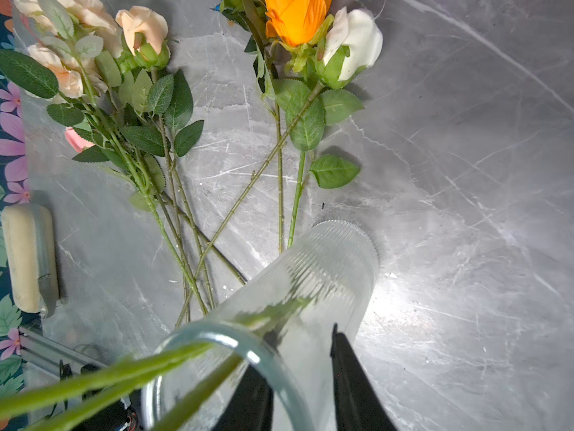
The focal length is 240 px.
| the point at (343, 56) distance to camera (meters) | 0.198 |
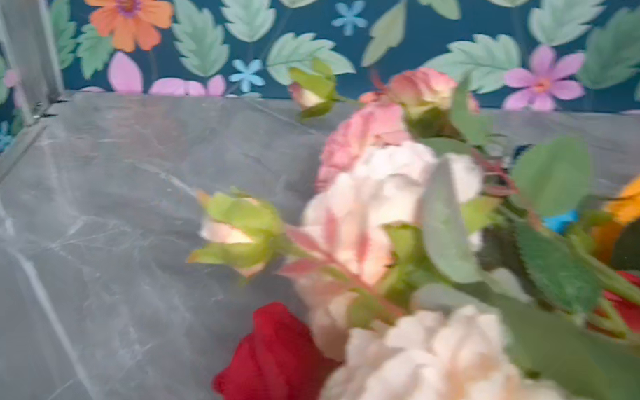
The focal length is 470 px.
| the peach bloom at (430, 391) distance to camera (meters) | 0.122 |
